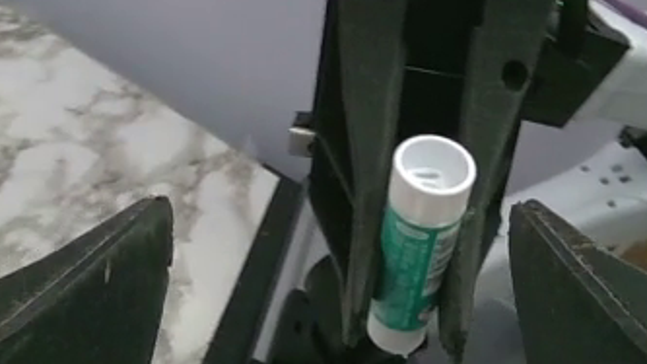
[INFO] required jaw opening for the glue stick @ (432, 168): 1.8 cm.
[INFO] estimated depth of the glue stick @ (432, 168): 18.4 cm.
